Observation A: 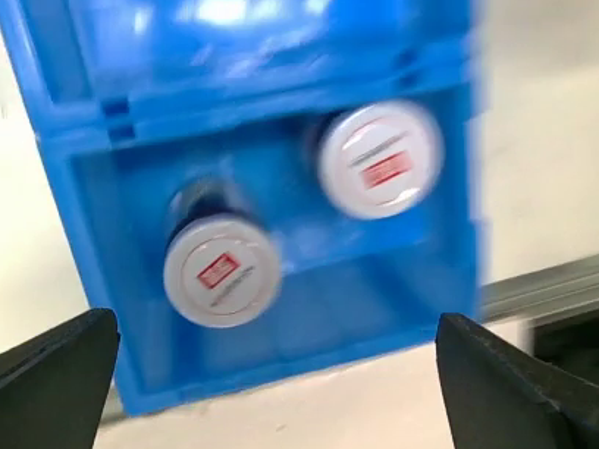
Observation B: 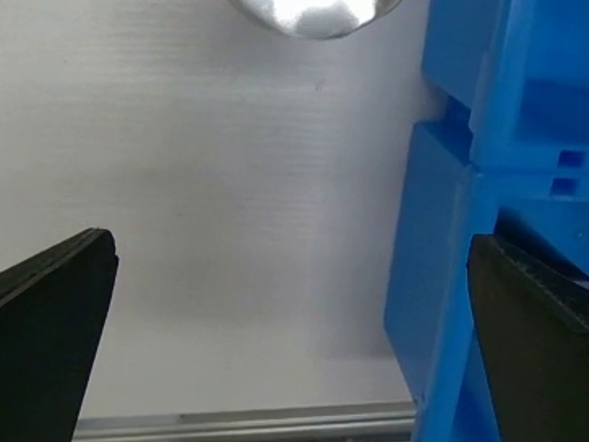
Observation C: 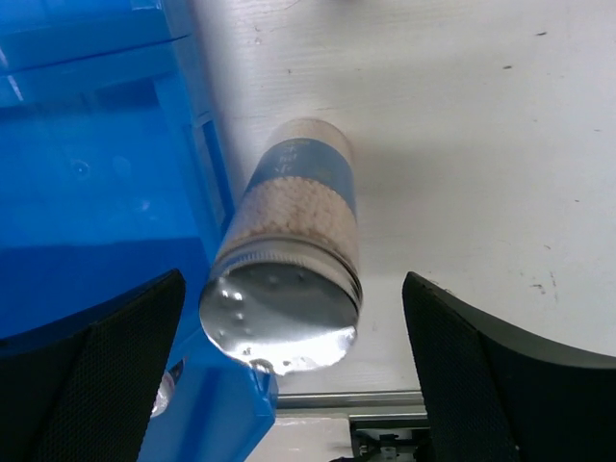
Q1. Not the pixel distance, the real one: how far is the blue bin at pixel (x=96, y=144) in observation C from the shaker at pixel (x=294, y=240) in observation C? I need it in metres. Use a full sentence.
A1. The shaker at pixel (x=294, y=240) in observation C lies at a distance from the blue bin at pixel (x=96, y=144) in observation C of about 0.203 m.

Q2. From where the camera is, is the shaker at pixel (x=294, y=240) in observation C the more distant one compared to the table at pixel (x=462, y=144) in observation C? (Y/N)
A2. N.

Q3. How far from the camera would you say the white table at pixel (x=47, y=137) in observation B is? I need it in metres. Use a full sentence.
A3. The white table at pixel (x=47, y=137) in observation B appears at a camera distance of 0.313 m.

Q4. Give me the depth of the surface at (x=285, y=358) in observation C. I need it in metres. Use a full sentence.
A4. The distance from the camera to the surface at (x=285, y=358) in observation C is 0.141 m.

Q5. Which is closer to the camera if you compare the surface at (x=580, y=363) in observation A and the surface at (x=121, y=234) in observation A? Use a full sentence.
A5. Measured from the camera, the closer of the surface at (x=580, y=363) in observation A and the surface at (x=121, y=234) in observation A is the surface at (x=121, y=234) in observation A.

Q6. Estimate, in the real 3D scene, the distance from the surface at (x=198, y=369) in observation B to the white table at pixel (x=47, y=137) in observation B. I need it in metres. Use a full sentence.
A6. The distance from the surface at (x=198, y=369) in observation B to the white table at pixel (x=47, y=137) in observation B is 0.159 m.

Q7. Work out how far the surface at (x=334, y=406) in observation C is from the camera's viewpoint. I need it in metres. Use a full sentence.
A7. The surface at (x=334, y=406) in observation C sits 0.411 m from the camera.

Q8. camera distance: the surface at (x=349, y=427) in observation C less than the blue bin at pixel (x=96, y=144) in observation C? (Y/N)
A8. N.

